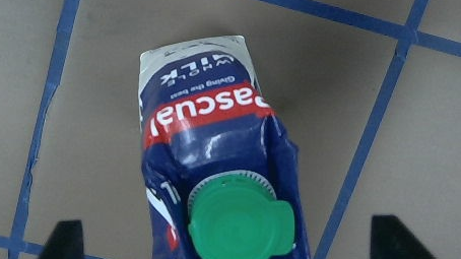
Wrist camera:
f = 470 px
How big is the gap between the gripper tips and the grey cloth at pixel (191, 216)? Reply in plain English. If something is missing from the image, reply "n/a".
n/a

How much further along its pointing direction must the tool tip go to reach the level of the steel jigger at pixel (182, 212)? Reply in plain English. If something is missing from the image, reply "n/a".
n/a

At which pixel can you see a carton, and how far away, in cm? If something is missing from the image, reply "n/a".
(207, 118), 17.2cm

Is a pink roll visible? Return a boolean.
False

